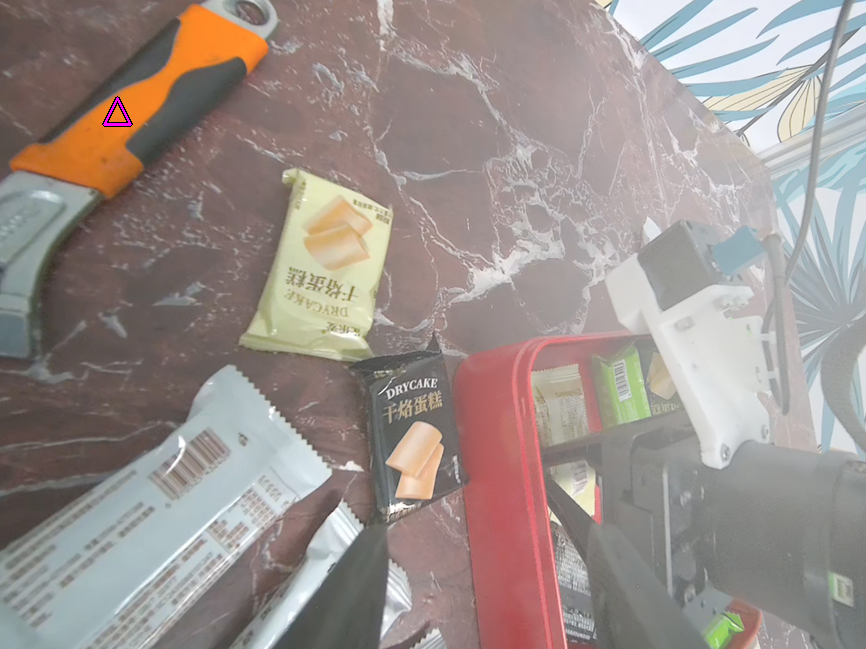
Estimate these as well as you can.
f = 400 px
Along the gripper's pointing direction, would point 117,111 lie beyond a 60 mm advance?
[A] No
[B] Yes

B

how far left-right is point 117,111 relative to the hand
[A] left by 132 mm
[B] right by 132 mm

A

